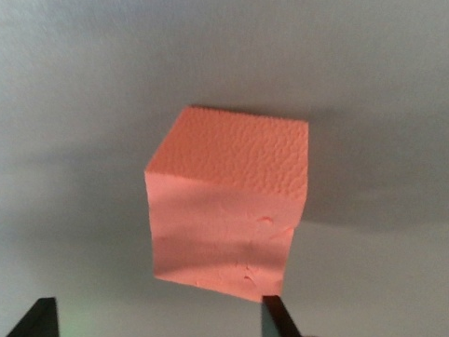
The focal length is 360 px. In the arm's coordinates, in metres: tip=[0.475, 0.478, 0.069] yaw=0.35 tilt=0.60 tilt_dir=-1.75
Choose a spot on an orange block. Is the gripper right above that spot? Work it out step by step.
Orange block: at (225, 176)
Going straight down, the gripper lands at: (200, 211)
Offset right in the image ≈ 0.023 m
Offset up in the image ≈ 0.065 m
Image right, in the arm's axes = (cos(yaw), sin(yaw)) = (cos(0.35), sin(0.35)) = (0.939, 0.343)
Image up, in the arm's axes = (-sin(yaw), cos(yaw)) = (-0.343, 0.939)
Move = offset right × image right + offset up × image up = 0.023 × (0.939, 0.343) + 0.065 × (-0.343, 0.939) = (-0.001, 0.069) m
Goal = tip + move = (0.475, 0.478) + (-0.001, 0.069) = (0.474, 0.547) m
Length of the move = √((-0.001)² + 0.069²) = 0.069 m
Lined up (within 0.02 m)? 0.069 ≥ 0.02, so no
